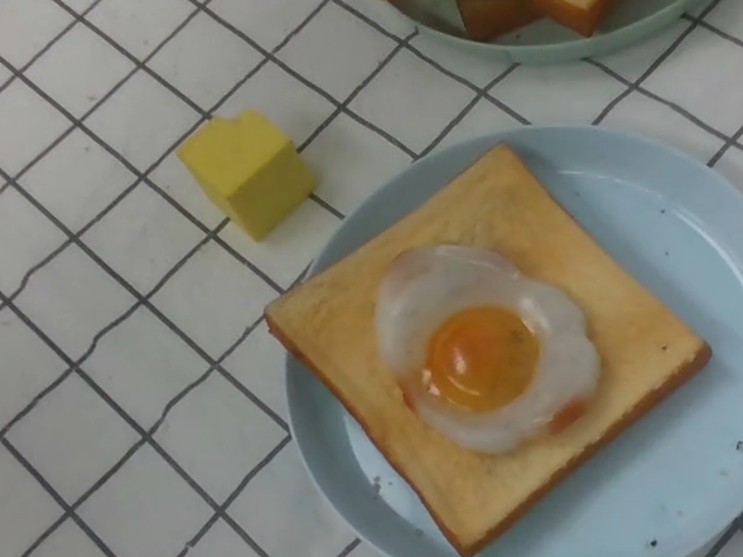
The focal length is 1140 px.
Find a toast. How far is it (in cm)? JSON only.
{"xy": [493, 209], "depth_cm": 43.8}
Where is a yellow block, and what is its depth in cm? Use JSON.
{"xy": [252, 174], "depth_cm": 45.9}
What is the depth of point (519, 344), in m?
0.406
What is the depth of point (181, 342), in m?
0.475
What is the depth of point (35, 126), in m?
0.549
